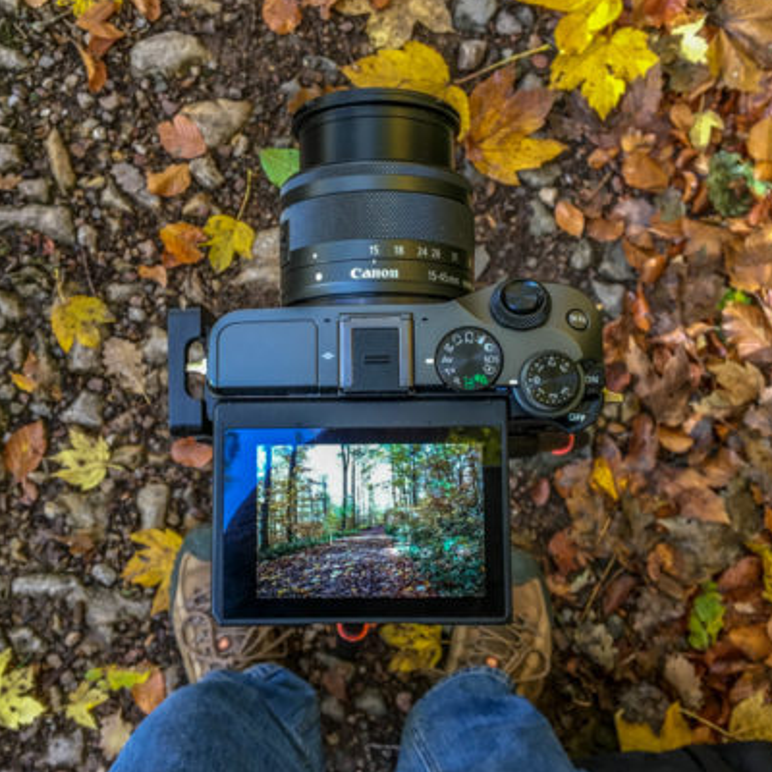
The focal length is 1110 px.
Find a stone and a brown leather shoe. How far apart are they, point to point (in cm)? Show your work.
Stone: at (37, 220), depth ≈ 98.9 cm
Brown leather shoe: at (205, 628), depth ≈ 93.7 cm
Gap in the image plane ≈ 38.7 cm
Depth gap = 98.9 − 93.7 = 5.2 cm
Distance = √(gap in the image plane² + depth gap²) = √(38.7² + 5.2²) = 39.0 cm
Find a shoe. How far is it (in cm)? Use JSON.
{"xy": [514, 635], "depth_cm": 93.3}
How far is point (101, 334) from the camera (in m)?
0.985
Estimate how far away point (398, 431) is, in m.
0.710
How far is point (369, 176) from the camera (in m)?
0.721
